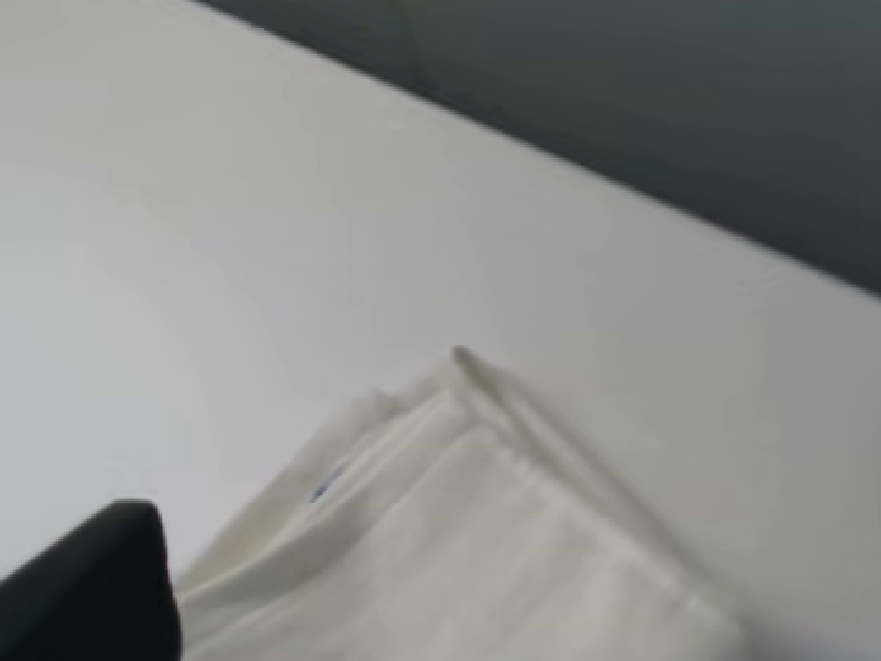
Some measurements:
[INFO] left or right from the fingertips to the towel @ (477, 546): left
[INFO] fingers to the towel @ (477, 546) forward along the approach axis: 17 cm
